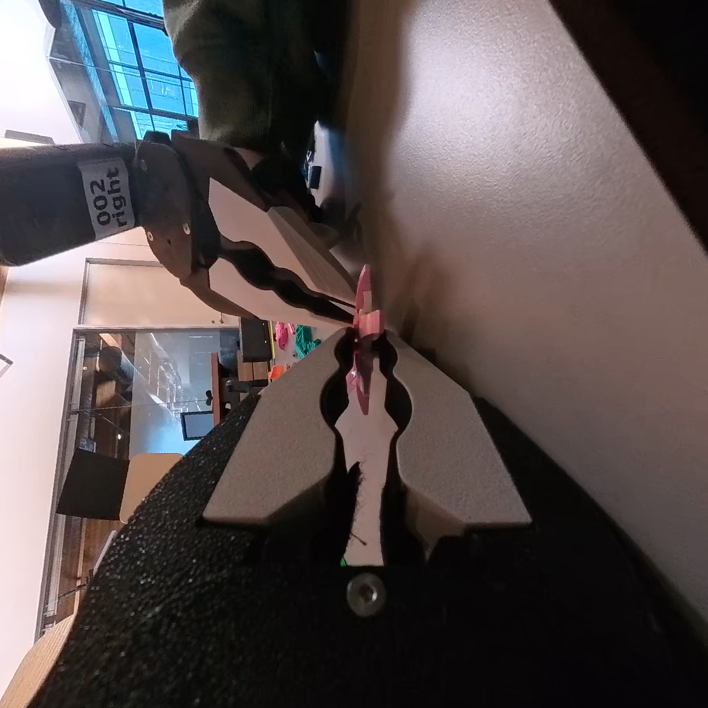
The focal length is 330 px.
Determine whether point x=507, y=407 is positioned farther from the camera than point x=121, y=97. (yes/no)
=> no
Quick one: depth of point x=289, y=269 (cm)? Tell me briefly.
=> Close to 16.7 centimeters.
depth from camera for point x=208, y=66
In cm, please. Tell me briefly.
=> 20.3 centimeters or so.
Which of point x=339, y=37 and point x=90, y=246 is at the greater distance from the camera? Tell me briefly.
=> Looks like point x=90, y=246.
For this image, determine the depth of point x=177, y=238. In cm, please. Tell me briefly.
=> Maybe 20.3 centimeters.
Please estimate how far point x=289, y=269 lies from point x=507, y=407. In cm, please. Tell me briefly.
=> Just about 12.1 centimeters.
